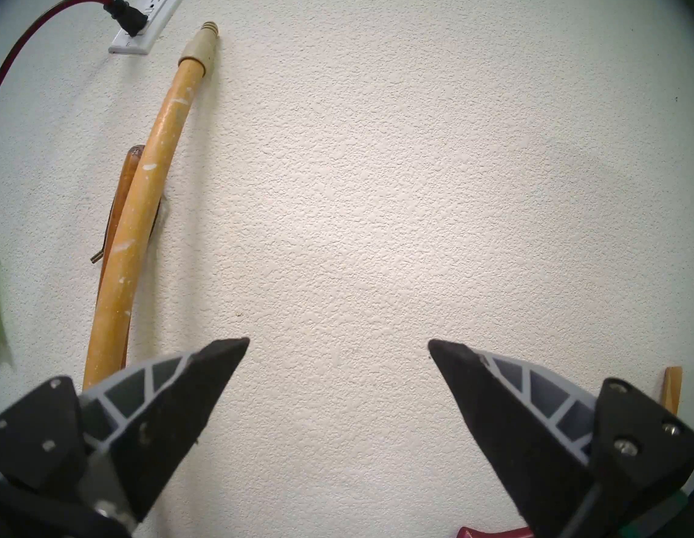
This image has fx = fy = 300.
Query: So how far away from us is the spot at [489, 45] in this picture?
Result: 283mm
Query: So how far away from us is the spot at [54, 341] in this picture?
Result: 260mm
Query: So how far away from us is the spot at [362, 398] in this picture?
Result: 263mm
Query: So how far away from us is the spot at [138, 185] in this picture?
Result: 199mm
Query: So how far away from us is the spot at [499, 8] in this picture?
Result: 286mm
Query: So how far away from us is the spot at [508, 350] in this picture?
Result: 267mm
